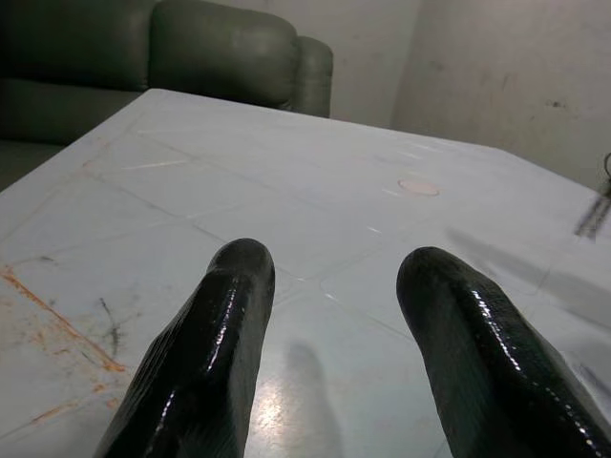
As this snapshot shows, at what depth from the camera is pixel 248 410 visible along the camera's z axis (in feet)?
0.248

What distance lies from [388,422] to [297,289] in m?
0.096

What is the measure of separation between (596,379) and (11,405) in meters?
0.277

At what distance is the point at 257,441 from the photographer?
0.147 metres

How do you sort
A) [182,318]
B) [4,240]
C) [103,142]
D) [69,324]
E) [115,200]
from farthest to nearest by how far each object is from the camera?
[103,142] → [115,200] → [4,240] → [69,324] → [182,318]

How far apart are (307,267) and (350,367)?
0.089 metres

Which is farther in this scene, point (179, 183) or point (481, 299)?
point (179, 183)

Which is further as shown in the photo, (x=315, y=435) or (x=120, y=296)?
(x=120, y=296)

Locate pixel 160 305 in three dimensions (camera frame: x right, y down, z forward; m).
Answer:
(-0.078, 0.041, 0.204)

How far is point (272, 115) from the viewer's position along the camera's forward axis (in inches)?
28.28

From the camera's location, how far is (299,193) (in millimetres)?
389

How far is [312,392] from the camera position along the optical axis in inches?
6.76

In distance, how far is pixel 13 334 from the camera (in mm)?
170

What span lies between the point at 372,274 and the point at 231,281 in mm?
207

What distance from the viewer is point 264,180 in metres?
0.402

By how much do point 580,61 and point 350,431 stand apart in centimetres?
103.4

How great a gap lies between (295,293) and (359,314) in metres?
0.040

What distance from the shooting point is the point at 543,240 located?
0.393m

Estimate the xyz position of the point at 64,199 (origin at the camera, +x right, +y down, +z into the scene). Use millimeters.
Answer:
(-184, -21, 289)

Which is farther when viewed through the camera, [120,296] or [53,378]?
[120,296]

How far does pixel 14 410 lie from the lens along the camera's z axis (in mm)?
141

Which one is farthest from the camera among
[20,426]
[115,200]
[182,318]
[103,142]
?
[103,142]

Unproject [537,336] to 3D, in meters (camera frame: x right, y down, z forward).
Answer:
(0.039, 0.019, 0.066)
